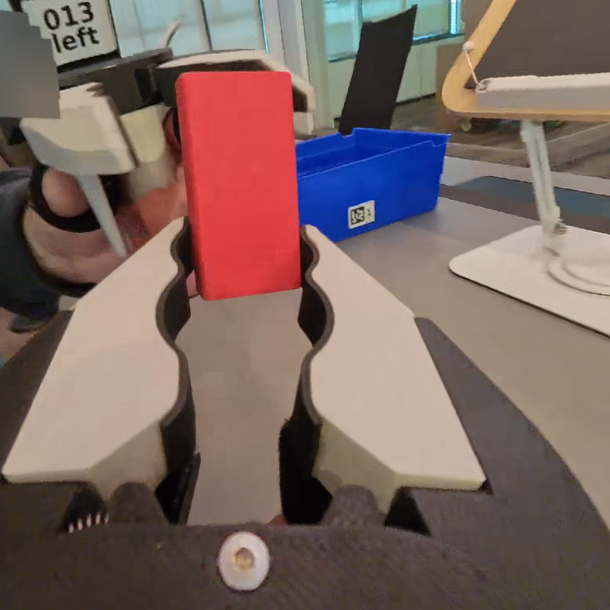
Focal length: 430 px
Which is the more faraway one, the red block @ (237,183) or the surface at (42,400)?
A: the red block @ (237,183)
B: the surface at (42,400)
A: the red block @ (237,183)
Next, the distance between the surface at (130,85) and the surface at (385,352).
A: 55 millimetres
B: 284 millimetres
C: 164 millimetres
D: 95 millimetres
C: 164 millimetres
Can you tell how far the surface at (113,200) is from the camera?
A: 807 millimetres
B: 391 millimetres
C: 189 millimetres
C: 189 millimetres
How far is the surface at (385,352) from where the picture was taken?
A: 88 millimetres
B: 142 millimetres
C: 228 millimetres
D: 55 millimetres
A: 88 millimetres
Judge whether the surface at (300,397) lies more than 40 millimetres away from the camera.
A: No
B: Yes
B: Yes
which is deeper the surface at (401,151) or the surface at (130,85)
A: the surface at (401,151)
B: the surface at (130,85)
A: the surface at (401,151)
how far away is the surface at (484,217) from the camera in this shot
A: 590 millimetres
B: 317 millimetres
A: 590 millimetres
